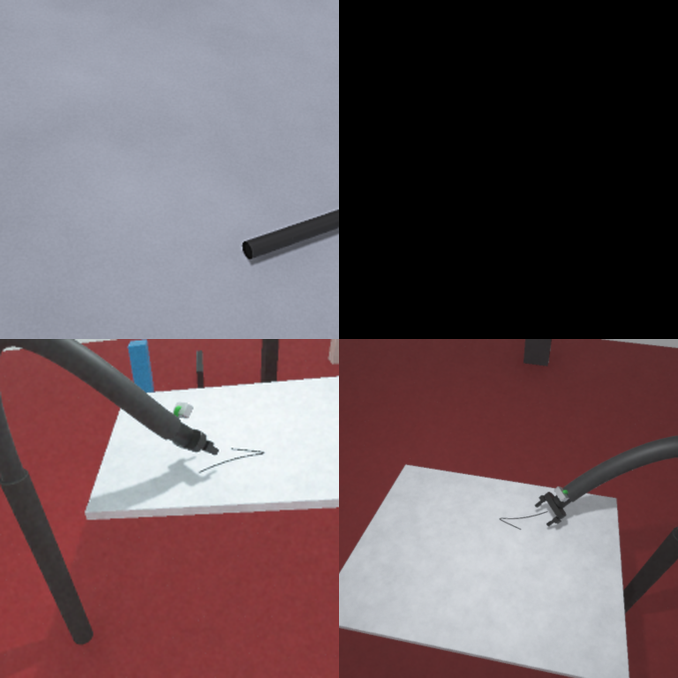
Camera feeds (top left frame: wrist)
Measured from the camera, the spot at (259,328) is 19.7 cm away.
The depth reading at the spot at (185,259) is 21.0 cm.
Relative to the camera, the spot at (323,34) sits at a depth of 29.1 cm.
